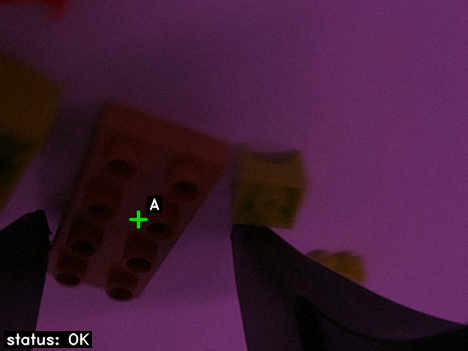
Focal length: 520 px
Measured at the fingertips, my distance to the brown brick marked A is 1.5 cm.
